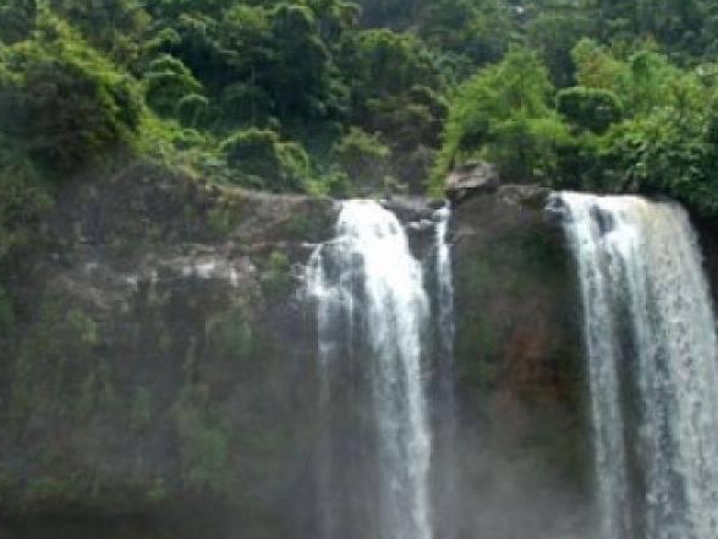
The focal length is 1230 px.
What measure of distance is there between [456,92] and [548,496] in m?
26.1

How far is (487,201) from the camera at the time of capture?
26364mm

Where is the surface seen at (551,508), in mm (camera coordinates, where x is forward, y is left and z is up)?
(24298, -3833, -4771)

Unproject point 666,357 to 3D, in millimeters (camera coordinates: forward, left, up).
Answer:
(25244, -6381, -1816)

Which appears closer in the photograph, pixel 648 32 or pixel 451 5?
pixel 648 32

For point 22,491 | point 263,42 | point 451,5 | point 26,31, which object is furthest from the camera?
point 451,5

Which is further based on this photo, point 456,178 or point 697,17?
point 697,17

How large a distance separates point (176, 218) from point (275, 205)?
86.2 inches

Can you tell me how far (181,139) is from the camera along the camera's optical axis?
35.3 m

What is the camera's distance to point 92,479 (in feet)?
78.5

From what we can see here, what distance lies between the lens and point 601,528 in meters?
24.2

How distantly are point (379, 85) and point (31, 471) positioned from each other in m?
27.5

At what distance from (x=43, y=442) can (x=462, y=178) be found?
1046 cm

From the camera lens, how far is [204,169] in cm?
3326

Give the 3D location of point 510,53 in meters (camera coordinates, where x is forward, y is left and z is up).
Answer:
(36.36, -4.51, 6.41)

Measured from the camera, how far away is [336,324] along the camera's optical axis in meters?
25.5

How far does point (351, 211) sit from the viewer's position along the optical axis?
26.9 meters

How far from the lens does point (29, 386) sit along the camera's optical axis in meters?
25.0

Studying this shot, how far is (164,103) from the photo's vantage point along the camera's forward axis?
39.6 meters

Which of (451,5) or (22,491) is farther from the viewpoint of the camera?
(451,5)

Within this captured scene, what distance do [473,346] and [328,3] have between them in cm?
2673

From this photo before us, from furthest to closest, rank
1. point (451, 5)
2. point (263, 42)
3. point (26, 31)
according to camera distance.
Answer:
point (451, 5) → point (263, 42) → point (26, 31)

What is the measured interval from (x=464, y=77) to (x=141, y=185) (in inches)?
1181
